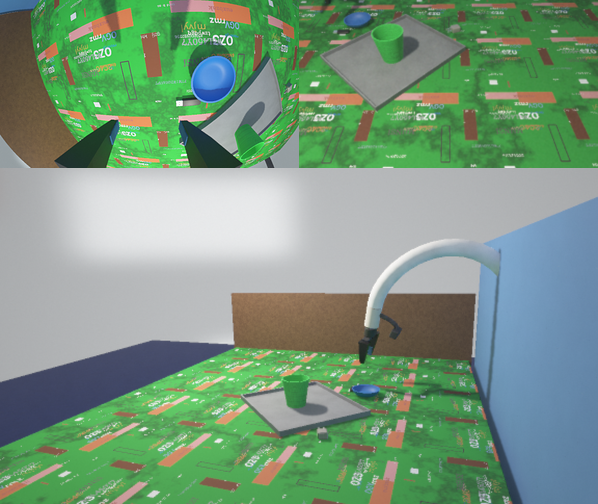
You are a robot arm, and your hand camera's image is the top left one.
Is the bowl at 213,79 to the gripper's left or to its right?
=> Confirmed: right.
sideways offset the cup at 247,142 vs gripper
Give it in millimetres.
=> It comes to 237mm to the right.
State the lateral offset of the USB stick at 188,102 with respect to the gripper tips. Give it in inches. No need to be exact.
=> Close to 3in to the right.
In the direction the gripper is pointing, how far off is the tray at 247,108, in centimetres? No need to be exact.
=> Approx. 6cm.
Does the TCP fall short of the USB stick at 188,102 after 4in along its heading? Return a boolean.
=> false
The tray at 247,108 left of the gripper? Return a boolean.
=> false
